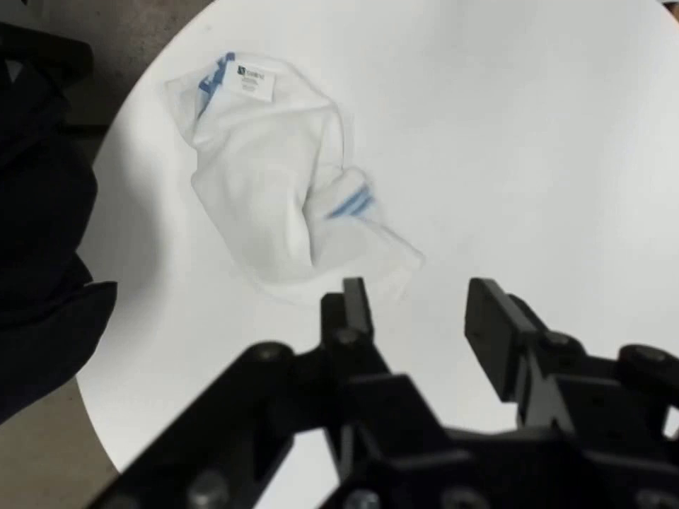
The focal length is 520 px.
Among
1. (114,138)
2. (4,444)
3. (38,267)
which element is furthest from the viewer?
(4,444)

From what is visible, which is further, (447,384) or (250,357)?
(447,384)

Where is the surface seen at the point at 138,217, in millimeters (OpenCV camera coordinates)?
(-228, -42, 581)

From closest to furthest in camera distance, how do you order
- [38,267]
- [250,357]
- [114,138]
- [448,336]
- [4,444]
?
[250,357], [38,267], [114,138], [448,336], [4,444]

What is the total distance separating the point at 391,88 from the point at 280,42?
134 millimetres

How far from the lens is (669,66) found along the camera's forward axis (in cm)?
65.3

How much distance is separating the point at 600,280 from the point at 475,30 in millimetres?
369

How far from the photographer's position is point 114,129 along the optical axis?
0.56 meters

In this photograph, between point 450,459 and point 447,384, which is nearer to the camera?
point 450,459

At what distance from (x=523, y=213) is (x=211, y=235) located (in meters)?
0.39

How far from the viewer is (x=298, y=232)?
604 millimetres

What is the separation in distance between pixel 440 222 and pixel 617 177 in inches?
9.53

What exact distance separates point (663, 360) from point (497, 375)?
0.04m

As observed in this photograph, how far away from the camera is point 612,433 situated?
0.300ft

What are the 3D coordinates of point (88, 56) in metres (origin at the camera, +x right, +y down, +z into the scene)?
(-0.435, -0.342, 0.880)

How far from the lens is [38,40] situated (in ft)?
2.27

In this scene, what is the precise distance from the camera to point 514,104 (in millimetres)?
620

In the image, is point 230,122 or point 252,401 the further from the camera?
point 230,122

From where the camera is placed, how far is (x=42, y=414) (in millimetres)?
1362

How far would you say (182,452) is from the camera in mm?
87

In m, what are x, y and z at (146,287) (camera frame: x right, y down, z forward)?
(-0.227, 0.039, 0.600)

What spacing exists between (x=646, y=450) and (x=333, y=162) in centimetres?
53.3

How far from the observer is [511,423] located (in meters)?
0.74
